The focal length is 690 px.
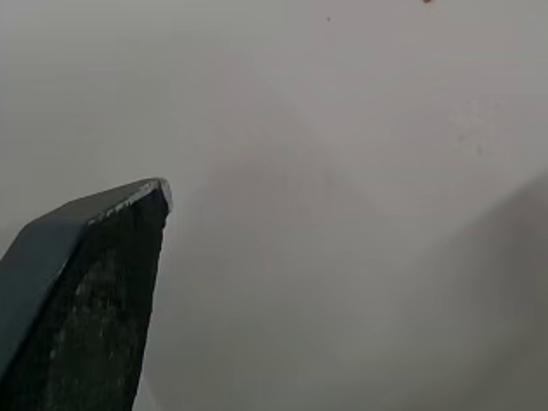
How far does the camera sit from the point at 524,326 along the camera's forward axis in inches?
4.08

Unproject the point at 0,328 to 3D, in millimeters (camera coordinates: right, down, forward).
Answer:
(-24, 11, 64)

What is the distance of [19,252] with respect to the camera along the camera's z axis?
0.240 ft

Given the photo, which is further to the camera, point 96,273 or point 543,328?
point 543,328

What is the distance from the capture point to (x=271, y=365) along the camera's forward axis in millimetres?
101

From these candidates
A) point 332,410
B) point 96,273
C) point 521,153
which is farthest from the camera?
point 521,153

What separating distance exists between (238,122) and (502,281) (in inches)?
2.06

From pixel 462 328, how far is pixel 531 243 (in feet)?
0.064

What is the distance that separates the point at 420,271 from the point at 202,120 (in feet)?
0.151

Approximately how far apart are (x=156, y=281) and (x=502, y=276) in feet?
0.176

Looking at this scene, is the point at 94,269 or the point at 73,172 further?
the point at 73,172

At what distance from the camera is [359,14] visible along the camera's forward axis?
135mm

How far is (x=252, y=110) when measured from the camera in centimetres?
12.3

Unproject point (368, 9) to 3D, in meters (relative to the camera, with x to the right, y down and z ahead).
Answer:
(0.019, -0.040, 0.136)

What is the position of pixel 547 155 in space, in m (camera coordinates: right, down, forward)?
(0.049, -0.009, 0.119)

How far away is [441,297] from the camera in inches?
4.18

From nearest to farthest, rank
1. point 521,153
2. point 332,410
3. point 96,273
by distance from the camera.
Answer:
point 96,273 < point 332,410 < point 521,153

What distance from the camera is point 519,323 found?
104 millimetres

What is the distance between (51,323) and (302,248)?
51 mm

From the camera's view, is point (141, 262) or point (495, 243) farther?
point (495, 243)

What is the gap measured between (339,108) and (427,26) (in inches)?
1.12

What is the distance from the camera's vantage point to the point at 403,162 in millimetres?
118

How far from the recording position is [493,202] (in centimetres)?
11.4
